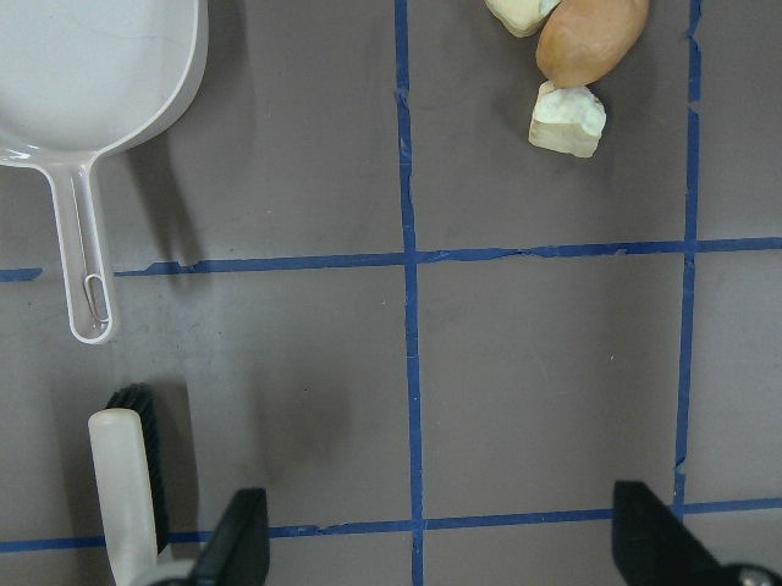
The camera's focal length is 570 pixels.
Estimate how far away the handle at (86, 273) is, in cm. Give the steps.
Actual size ≈ 13.2 cm
Opposite edges: (67, 162), (98, 343)
Size in pixels = √((98 - 67)² + (343 - 162)²) = 184 px
Distance = focal length · actual size / size in pixels = 570 · 13.2 / 184 = 40.9 cm
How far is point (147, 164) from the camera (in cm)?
45.4
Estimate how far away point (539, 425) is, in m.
0.50
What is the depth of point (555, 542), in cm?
51.4
